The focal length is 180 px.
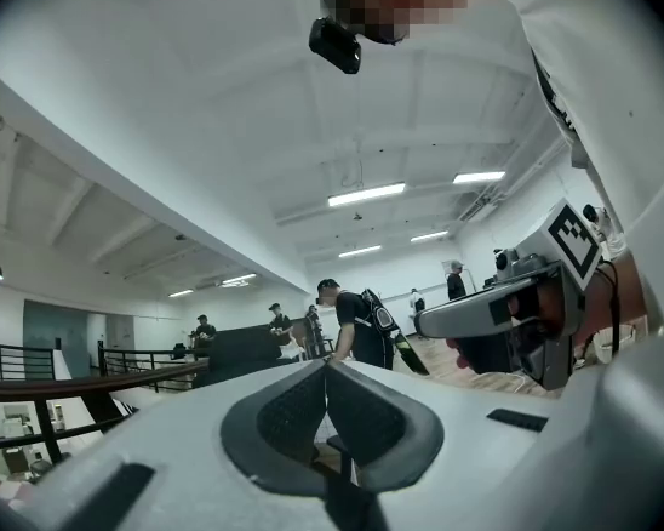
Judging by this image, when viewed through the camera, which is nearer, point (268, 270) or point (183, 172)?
point (183, 172)

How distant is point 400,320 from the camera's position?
5.92m

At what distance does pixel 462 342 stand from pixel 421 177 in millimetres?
4508

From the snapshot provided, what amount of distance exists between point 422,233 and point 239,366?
6386 millimetres

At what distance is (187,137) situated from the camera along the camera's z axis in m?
1.33

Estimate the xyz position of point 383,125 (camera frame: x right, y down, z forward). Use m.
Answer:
(0.812, -2.173, 2.430)

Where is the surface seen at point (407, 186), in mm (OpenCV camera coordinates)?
(1744, -1827, 3914)

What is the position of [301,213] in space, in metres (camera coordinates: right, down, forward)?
(-0.670, -1.131, 3.917)

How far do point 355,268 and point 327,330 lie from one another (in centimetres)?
231.5

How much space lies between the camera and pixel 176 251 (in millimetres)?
3988

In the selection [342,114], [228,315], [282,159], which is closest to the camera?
[342,114]

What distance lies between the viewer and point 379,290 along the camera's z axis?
609.7cm

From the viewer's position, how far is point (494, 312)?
11.0 centimetres

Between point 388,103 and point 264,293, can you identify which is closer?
point 388,103

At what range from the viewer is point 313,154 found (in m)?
2.73

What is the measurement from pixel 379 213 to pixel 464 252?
3746mm

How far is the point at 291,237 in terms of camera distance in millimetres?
4821

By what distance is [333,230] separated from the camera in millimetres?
5044

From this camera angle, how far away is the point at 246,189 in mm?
2687

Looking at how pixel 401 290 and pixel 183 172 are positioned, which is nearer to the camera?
pixel 183 172

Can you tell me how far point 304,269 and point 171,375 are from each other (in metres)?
5.19

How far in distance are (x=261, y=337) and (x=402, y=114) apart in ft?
10.99

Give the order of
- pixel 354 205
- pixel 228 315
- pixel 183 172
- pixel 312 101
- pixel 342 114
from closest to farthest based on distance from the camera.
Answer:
pixel 183 172
pixel 312 101
pixel 342 114
pixel 354 205
pixel 228 315
